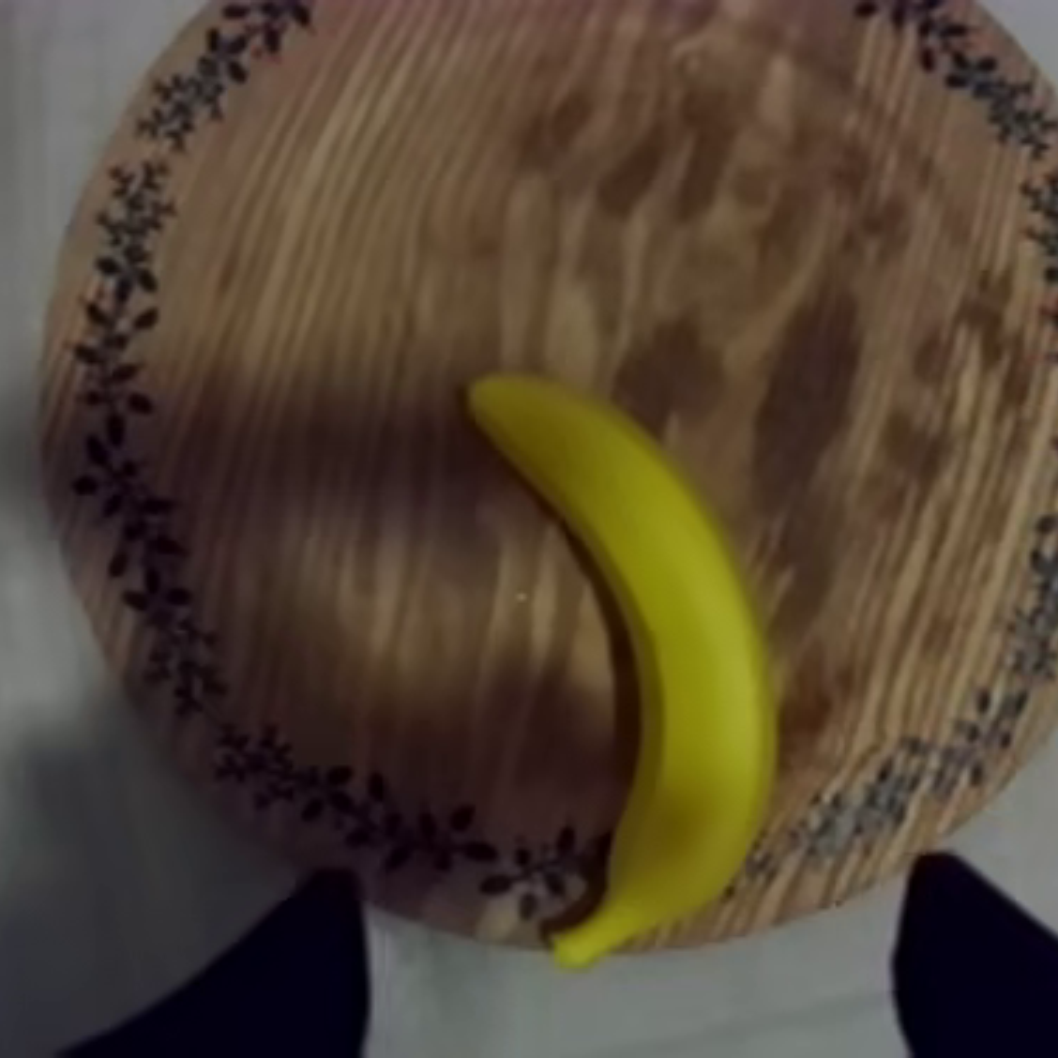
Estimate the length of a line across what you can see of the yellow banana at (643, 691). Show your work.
Physical size ≈ 14.0 cm
Edges: (598, 399), (678, 919)
Apparent size = √((678 − 598)² + (919 − 399)²) = 526 px
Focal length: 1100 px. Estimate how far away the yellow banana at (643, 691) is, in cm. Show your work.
Depth = focal length × physical size / apparent size = 1100 × 14.0 / 526 = 29.3 cm
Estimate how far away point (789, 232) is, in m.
0.311
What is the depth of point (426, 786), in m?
0.295
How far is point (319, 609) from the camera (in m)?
0.298
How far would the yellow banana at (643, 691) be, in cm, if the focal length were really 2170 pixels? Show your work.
Depth = focal length × physical size / apparent size = 2170 × 14.0 / 526 = 57.8 cm
